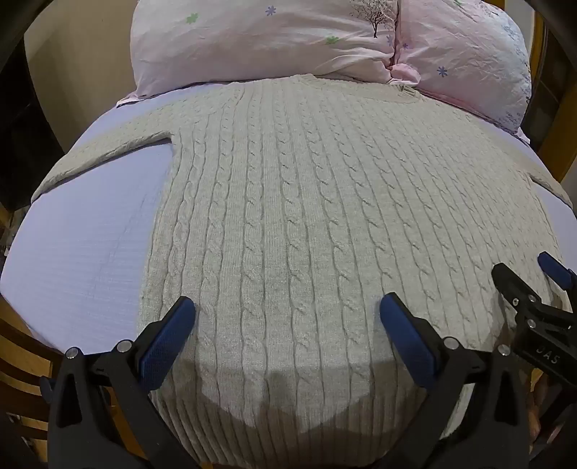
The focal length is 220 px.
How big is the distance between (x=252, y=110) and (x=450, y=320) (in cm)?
26.2

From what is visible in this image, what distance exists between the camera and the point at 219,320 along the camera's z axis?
10.3 centimetres

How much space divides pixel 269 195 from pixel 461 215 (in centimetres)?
14.9

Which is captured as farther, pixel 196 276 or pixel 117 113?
pixel 117 113

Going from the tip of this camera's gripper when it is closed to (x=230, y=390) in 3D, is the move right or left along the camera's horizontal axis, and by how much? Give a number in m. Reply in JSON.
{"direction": "left", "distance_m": 0.026}

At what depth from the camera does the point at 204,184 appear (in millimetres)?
152

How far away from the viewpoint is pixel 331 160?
167mm

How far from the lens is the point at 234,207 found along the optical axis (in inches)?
5.53

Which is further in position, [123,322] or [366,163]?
[366,163]

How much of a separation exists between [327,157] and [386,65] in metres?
0.338

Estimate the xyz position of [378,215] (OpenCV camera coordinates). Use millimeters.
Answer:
(59, -13, 136)

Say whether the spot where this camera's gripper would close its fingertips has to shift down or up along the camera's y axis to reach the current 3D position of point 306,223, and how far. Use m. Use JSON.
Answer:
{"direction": "up", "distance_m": 0.042}

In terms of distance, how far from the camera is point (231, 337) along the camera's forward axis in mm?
99

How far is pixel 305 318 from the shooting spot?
4.09 inches

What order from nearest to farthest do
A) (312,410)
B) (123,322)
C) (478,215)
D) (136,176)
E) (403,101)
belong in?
(312,410), (123,322), (478,215), (136,176), (403,101)

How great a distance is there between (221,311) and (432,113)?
1.195 ft

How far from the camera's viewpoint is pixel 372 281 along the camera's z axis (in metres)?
0.112

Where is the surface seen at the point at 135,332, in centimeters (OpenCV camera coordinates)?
(-9.4, 6.0, 10.5)

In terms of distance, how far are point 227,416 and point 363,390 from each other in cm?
6.6

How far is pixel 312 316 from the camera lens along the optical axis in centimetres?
10.4

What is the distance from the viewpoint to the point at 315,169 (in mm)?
161

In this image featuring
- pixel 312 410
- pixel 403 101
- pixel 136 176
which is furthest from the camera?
pixel 403 101

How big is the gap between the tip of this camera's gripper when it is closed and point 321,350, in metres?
0.044

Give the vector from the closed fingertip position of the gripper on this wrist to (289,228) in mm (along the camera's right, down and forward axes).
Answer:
(2, -39, 1)

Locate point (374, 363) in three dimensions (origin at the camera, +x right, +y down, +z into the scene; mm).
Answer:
(42, 62, 90)

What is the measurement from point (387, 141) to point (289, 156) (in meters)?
0.102

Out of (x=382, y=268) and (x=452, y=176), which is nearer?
(x=382, y=268)
